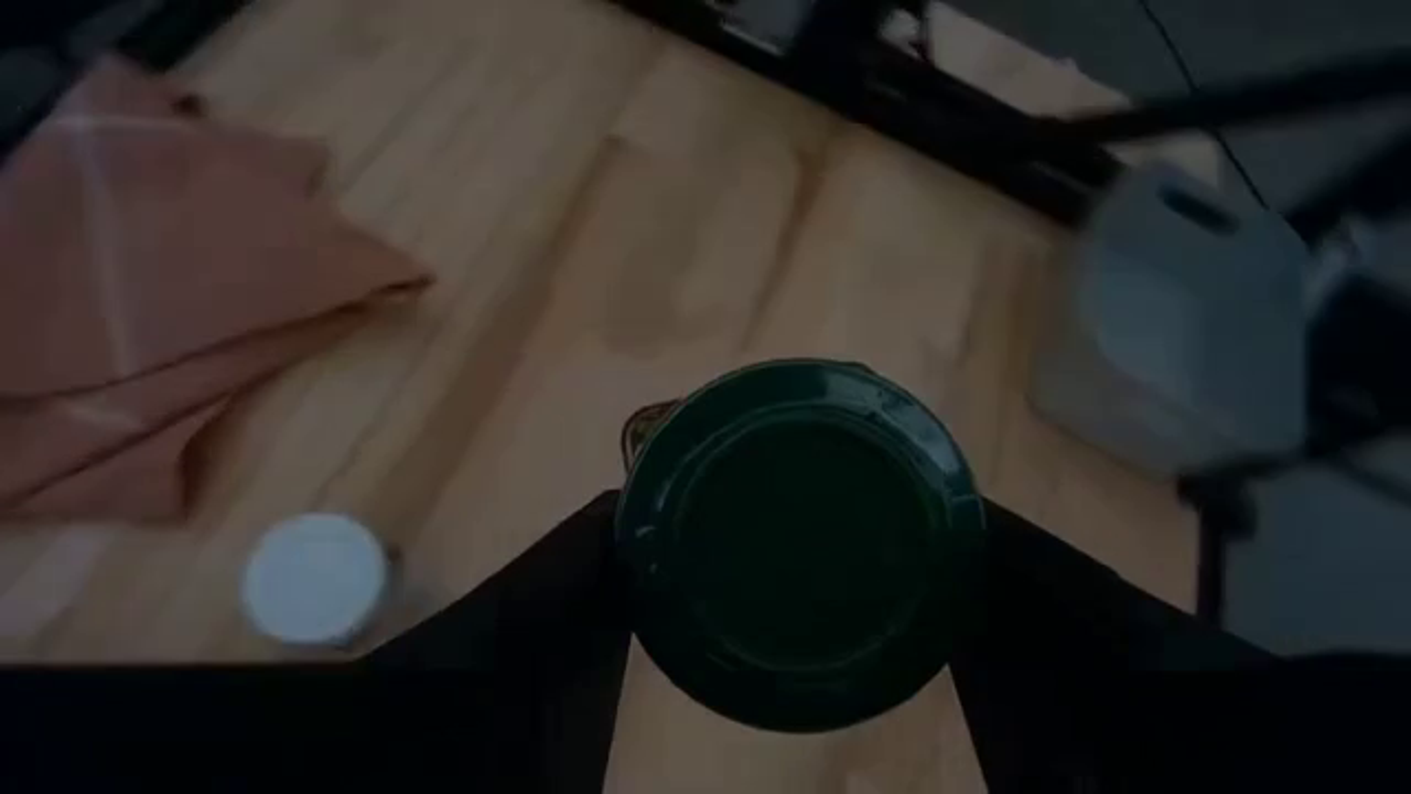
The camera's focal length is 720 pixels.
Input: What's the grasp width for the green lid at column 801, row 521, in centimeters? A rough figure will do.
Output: 4 cm
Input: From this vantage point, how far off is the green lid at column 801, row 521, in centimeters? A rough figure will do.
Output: 8 cm
